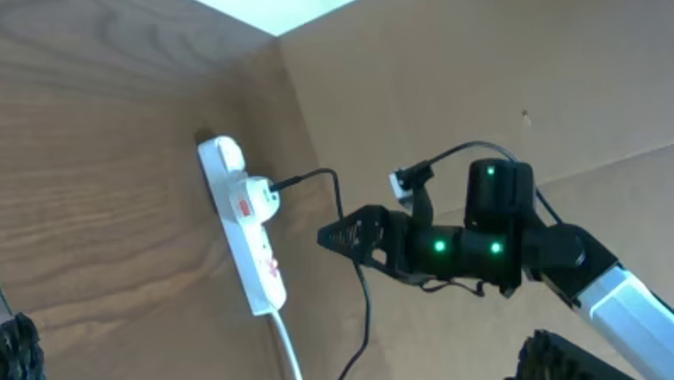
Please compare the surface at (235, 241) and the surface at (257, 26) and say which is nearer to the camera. the surface at (235, 241)
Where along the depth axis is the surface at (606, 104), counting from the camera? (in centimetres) 90.3 cm
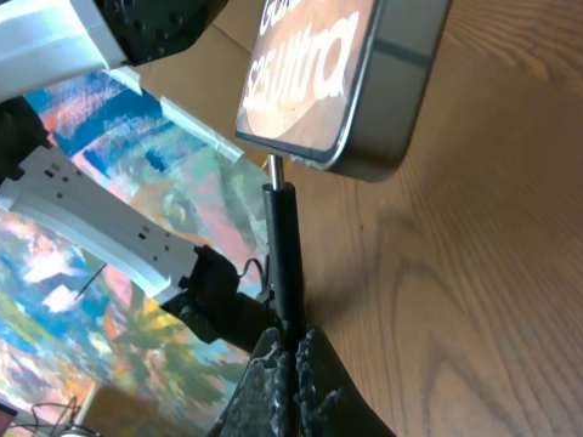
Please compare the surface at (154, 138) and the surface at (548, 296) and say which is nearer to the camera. the surface at (548, 296)
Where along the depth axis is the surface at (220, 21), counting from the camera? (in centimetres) 83.9 cm
